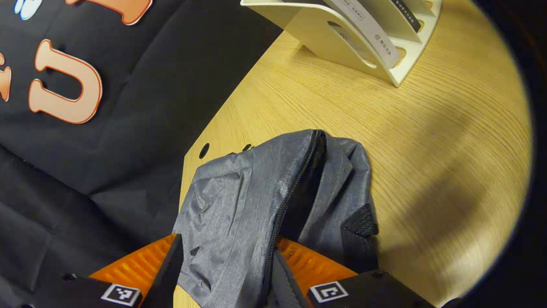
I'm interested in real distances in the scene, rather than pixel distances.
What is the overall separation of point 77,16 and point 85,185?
2.726 ft

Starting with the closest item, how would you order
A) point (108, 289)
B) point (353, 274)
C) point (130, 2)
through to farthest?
point (108, 289) < point (353, 274) < point (130, 2)

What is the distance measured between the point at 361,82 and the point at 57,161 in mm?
1086

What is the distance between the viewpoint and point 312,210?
18.1 centimetres

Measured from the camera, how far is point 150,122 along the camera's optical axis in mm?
625

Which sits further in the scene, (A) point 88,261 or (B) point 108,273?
(A) point 88,261

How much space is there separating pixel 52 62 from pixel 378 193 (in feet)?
2.901

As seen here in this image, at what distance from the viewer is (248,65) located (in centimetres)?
63.5

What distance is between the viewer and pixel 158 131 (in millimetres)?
660

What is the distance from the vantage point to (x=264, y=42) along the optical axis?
601 millimetres

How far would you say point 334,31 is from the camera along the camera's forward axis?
0.664 feet

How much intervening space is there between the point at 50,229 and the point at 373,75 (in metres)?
1.124

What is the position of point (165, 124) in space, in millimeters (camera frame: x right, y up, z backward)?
(-372, 118, -655)

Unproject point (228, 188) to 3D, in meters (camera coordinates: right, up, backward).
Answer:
(-0.072, -0.064, -0.332)

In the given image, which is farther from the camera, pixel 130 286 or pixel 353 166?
pixel 353 166

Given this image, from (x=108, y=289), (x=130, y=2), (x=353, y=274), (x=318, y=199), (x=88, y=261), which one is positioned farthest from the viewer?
(x=88, y=261)

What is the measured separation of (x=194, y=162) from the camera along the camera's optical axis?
24.71 inches

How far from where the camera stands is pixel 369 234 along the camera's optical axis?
0.520 feet

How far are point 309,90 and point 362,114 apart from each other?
13.9 cm

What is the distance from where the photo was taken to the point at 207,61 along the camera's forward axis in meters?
0.567

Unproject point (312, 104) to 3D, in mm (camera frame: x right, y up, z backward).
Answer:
(69, 93, -344)

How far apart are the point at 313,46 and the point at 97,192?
3.538 ft
